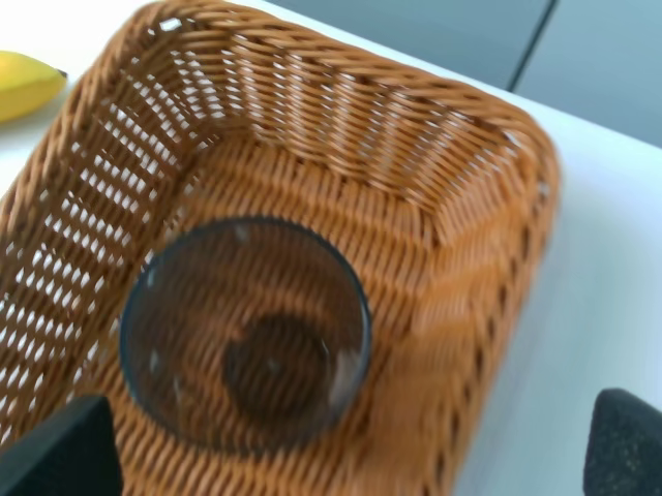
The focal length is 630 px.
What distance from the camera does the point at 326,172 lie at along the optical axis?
0.337 meters

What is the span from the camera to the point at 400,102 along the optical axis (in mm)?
287

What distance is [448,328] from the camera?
10.48 inches

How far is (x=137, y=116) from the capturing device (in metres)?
0.304

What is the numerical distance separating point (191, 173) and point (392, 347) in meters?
0.140

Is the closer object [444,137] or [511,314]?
[511,314]

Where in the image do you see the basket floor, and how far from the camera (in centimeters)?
(387, 277), 31.6 centimeters

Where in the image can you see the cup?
(245, 331)

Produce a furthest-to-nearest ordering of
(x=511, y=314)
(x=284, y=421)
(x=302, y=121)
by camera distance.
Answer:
(x=302, y=121)
(x=284, y=421)
(x=511, y=314)

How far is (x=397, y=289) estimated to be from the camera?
12.36 inches

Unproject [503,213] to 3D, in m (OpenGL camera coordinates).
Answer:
(0.072, 0.015, -0.266)

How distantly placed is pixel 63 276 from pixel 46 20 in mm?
187

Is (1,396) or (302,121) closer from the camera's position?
(1,396)

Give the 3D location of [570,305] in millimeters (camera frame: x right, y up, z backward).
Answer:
(116, -27, -311)

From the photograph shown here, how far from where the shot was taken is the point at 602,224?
1.068ft

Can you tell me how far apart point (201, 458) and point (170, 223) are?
0.118 m

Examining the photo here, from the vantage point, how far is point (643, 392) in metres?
0.298

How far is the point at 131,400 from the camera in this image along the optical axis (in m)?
0.287

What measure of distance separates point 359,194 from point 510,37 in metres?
0.270
